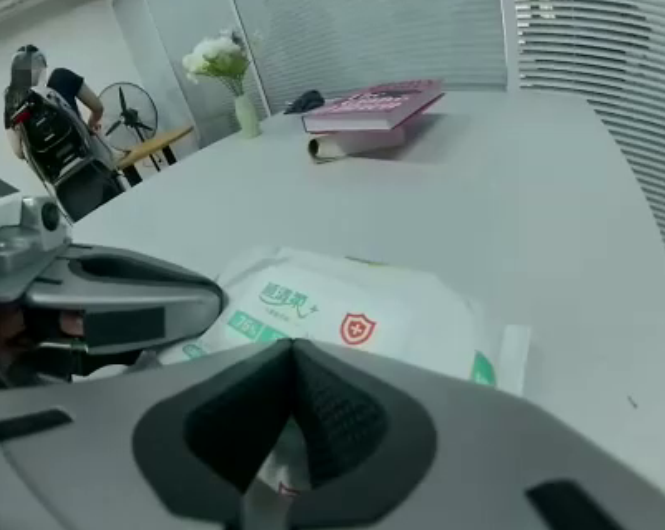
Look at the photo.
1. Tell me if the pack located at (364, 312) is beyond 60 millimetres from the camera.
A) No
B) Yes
B
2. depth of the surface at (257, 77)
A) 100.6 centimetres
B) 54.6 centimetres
A
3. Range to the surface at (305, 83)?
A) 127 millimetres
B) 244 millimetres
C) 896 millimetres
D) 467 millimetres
C
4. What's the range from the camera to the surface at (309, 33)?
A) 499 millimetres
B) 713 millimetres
B
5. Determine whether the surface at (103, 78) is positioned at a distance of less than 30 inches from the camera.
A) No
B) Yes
A
